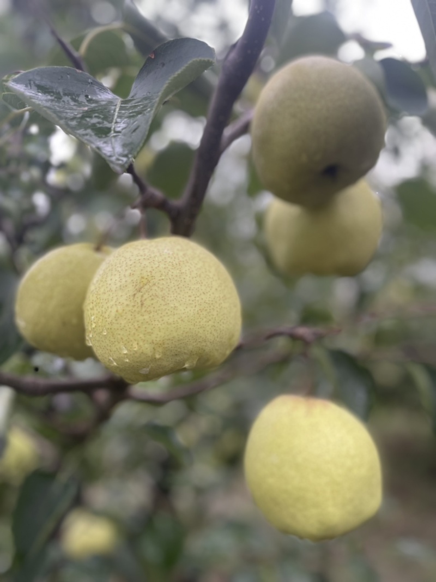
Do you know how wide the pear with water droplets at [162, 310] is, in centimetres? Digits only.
8.4
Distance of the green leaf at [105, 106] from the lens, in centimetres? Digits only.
34.0
